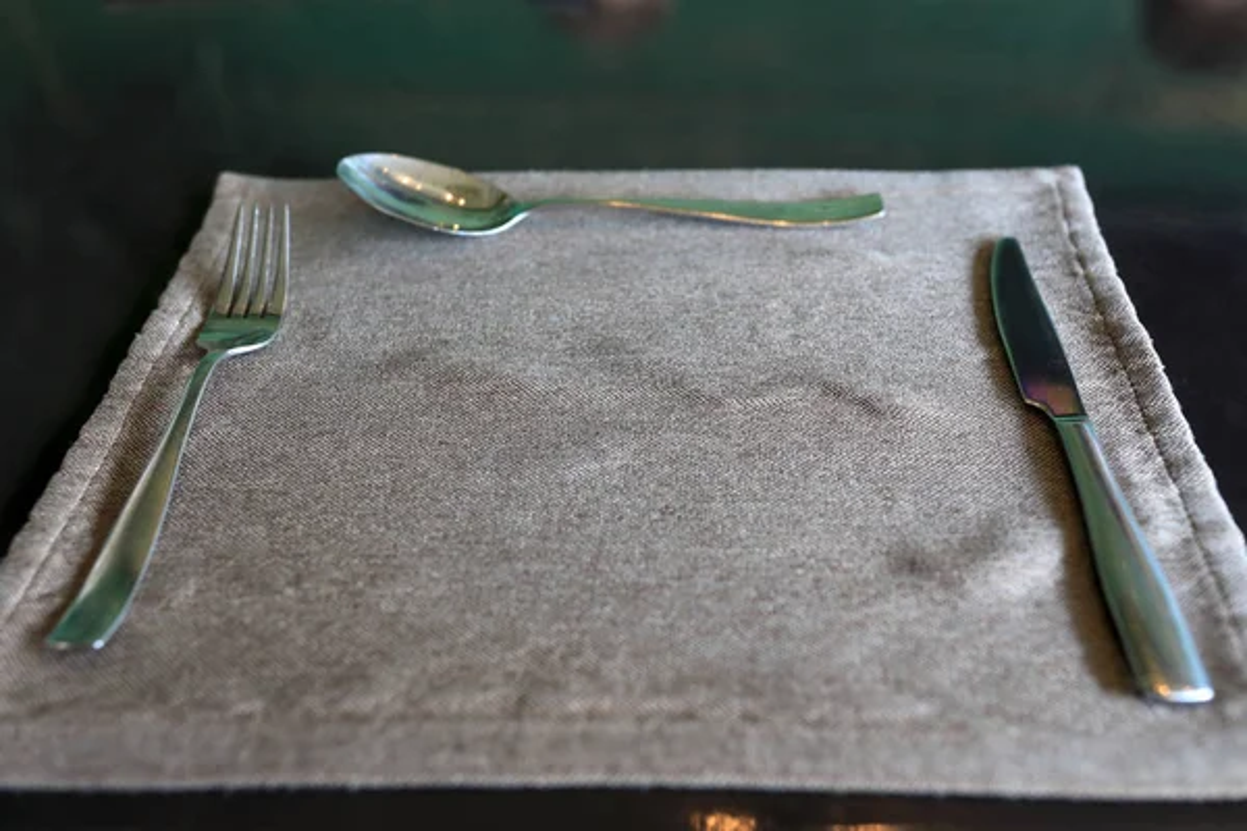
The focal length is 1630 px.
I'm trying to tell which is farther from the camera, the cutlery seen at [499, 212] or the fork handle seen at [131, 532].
cutlery

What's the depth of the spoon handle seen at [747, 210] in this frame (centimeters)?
56.2

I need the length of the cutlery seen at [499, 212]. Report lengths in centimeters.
18.9

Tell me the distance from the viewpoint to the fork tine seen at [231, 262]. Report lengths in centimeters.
54.3

